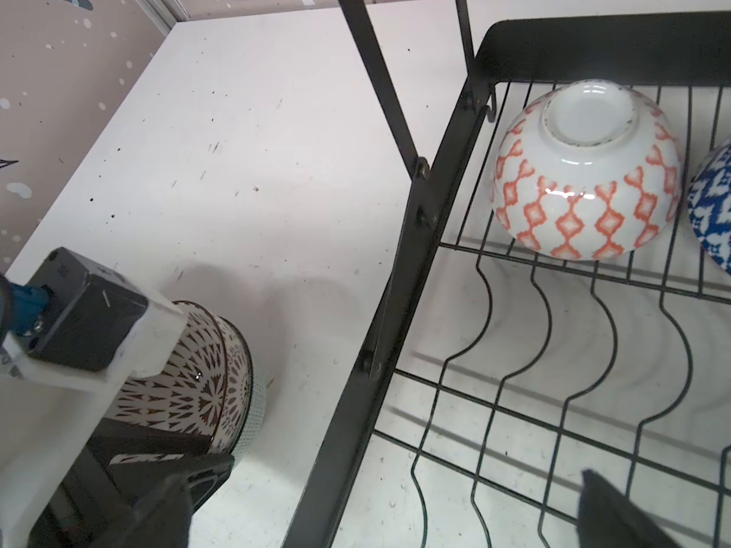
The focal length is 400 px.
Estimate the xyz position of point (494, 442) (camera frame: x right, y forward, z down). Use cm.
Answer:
(7.6, 23.0, 9.1)

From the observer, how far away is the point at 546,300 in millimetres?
250

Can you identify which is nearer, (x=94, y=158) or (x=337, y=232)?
(x=337, y=232)

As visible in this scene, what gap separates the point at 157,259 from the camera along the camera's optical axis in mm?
427

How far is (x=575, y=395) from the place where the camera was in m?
0.220

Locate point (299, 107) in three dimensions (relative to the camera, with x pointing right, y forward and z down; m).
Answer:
(-0.072, 0.447, -0.173)

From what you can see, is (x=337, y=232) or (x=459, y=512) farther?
(x=337, y=232)

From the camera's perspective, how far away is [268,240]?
381mm

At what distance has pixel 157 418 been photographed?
8.92 inches

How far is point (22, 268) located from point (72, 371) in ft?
1.586

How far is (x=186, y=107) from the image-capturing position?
20.91 inches

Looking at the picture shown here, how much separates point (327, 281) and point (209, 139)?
10.39 inches

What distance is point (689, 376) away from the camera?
0.202 m

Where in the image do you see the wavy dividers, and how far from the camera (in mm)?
(641, 422), 202 mm

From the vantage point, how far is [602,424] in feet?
0.692

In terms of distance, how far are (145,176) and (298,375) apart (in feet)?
1.115

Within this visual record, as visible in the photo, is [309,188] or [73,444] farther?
[309,188]

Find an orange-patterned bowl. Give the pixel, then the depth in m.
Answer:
(585, 171), 0.214 m

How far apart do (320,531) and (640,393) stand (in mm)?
184

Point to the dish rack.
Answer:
[393,326]
